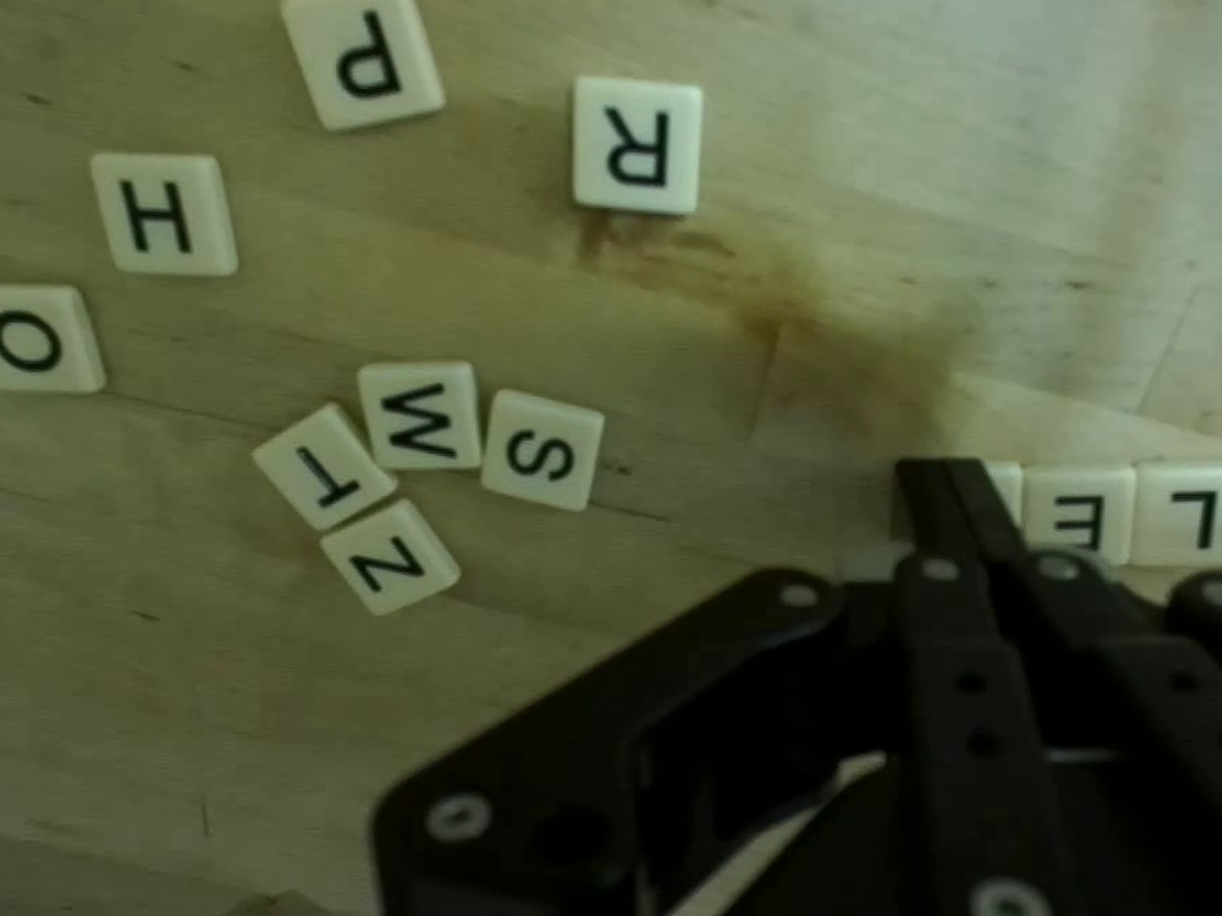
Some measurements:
For the N-or-Z tile at [391, 557] to be deleted by the crop, which half of the frame should be trimmed off, right or left? Answer: Left
Scanning the photo bottom row first and moving up, which gets encountered earlier, the N-or-Z tile at [391, 557] or the W-or-M tile at [419, 415]? Answer: The N-or-Z tile
